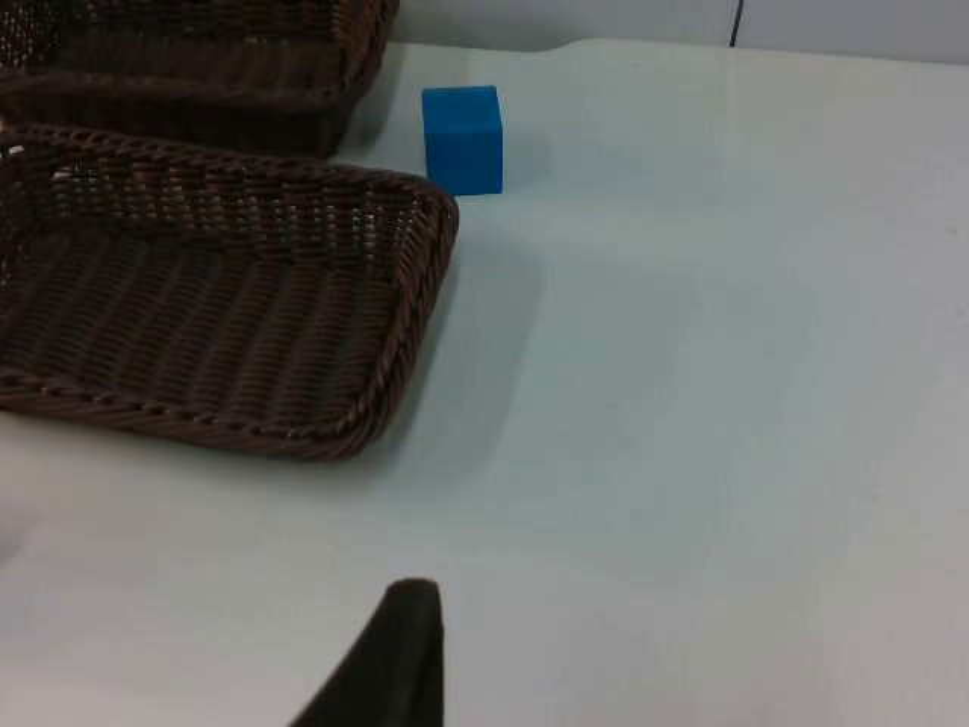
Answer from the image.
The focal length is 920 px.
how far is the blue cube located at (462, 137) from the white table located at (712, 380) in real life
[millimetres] Approximately 215 millimetres.
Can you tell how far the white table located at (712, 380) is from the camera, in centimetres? Approximately 50.2 centimetres.
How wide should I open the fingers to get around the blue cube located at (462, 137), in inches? It measures about 1.9 inches.
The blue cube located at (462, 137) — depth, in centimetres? Somewhere near 57.1 centimetres.
